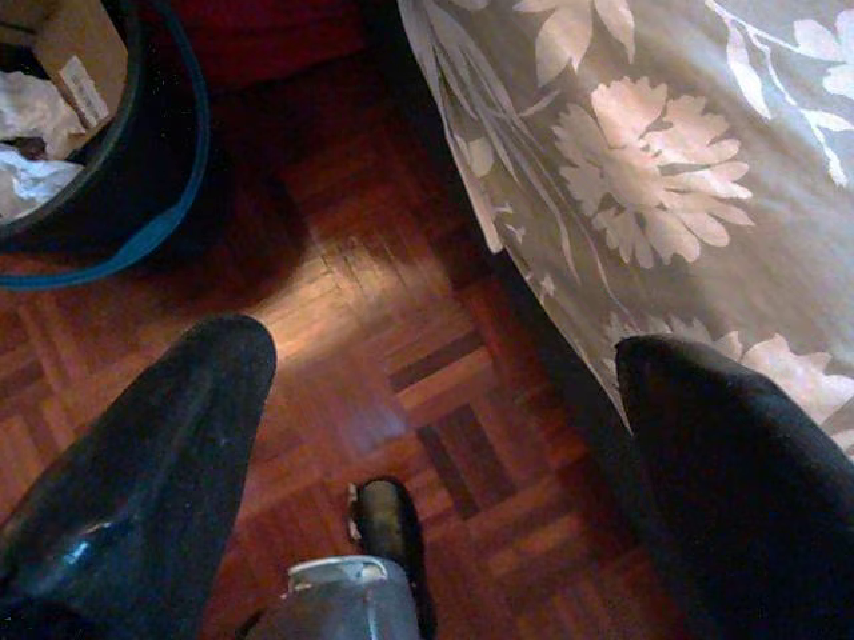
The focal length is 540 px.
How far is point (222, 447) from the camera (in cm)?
7.4
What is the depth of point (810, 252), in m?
0.25
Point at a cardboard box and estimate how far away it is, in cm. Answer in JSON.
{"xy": [72, 36], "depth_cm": 51.0}
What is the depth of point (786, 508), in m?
0.06
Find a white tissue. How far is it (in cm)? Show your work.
Pixel: (34, 110)
Opposite edges: (29, 136), (50, 81)
Apparent size = √((50 − 29)² + (136 − 81)²) = 59 px
True size ≈ 6.1 cm
Distance from the camera = focal length × true size ÷ apparent size = 540 × 6.1 ÷ 59 = 55.8 cm
